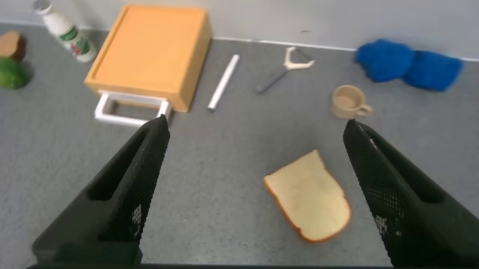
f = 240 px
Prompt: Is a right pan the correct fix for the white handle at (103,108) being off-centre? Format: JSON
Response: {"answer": "no"}

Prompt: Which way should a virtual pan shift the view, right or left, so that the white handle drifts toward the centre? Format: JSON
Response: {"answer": "left"}

